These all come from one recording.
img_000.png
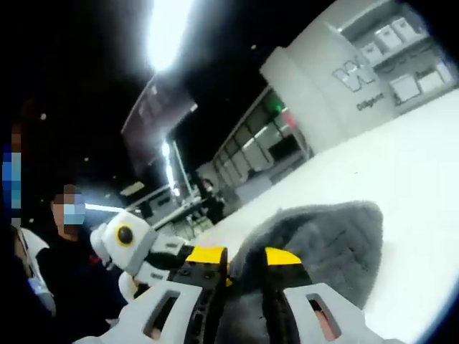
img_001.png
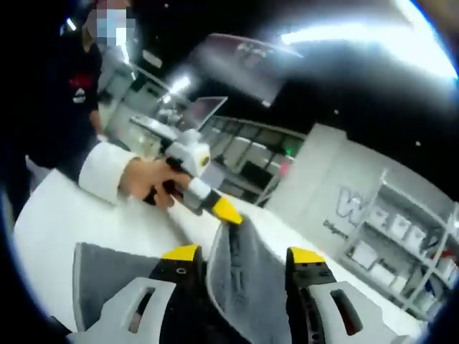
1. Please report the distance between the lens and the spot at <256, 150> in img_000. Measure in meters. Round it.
approximately 4.4m
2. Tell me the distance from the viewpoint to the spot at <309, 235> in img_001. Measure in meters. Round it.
approximately 2.3m
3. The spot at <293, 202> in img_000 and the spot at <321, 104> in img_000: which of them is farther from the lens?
the spot at <321, 104> in img_000
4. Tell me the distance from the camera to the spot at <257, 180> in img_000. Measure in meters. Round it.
approximately 2.2m
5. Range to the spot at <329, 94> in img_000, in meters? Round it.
approximately 1.8m
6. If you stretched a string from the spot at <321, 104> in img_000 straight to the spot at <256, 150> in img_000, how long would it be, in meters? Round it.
approximately 2.6m
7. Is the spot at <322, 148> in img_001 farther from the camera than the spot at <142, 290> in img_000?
yes
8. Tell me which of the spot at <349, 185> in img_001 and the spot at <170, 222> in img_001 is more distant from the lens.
the spot at <349, 185> in img_001
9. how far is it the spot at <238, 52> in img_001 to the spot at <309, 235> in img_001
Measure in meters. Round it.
approximately 2.6m
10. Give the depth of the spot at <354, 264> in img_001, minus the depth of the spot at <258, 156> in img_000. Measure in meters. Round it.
-3.2m
